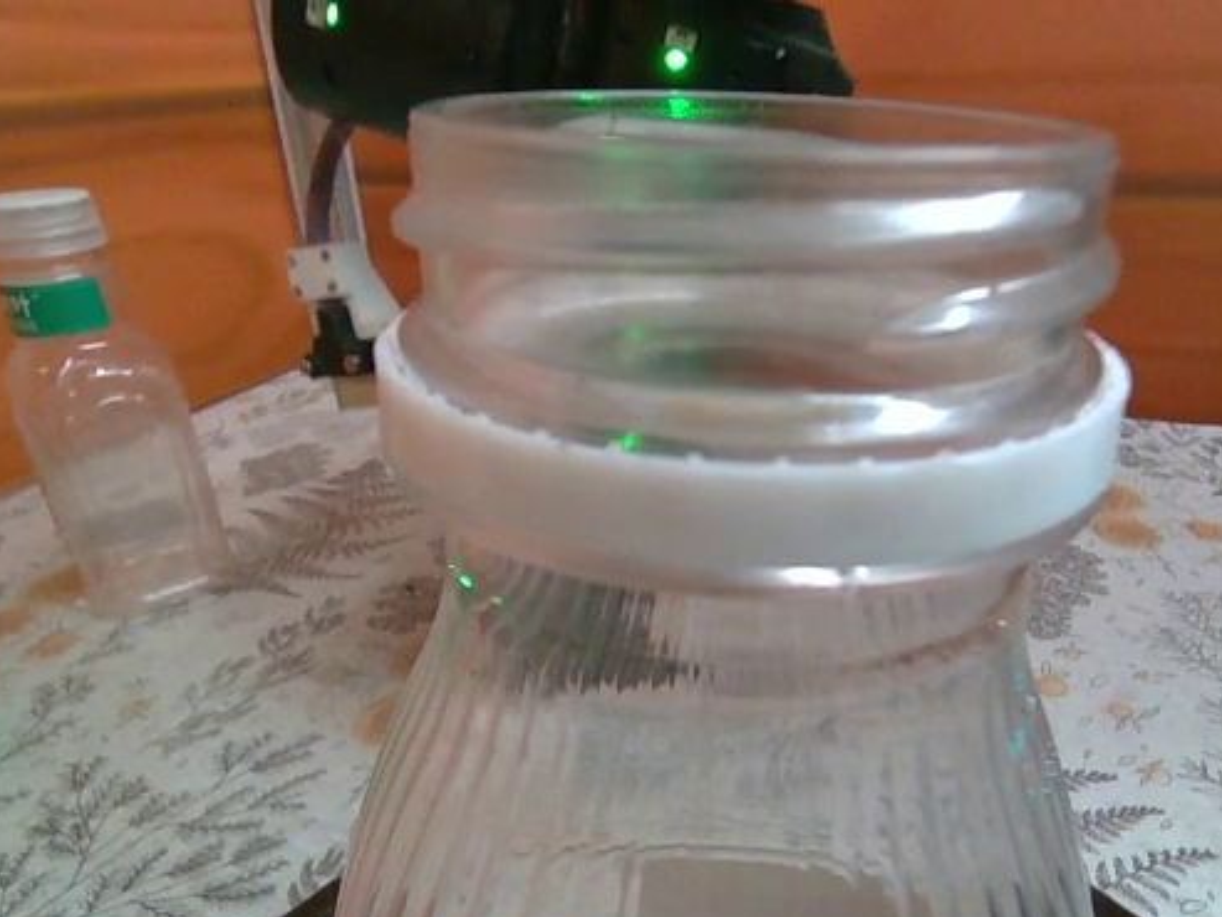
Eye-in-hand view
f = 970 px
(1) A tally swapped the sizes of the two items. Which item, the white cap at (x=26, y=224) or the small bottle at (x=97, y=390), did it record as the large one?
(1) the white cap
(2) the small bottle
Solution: 1
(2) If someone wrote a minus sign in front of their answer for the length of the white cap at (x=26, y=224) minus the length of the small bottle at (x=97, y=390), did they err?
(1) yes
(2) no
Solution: 2
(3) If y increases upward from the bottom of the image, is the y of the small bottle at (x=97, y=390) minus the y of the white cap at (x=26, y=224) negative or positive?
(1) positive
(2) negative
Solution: 2
